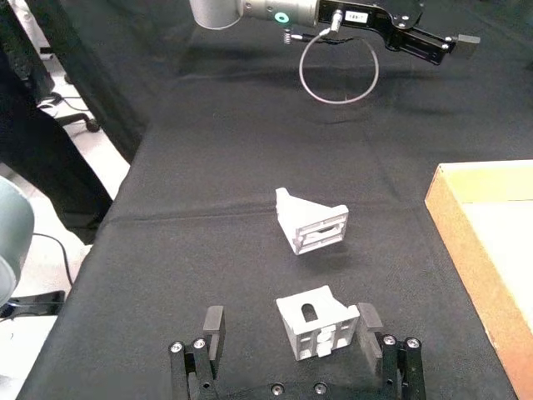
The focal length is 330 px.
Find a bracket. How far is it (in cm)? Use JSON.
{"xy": [311, 225], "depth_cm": 22.5}
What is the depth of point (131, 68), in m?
0.973
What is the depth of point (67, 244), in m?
1.147
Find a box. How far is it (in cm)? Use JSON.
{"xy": [478, 202], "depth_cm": 27.1}
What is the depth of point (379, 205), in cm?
27.9
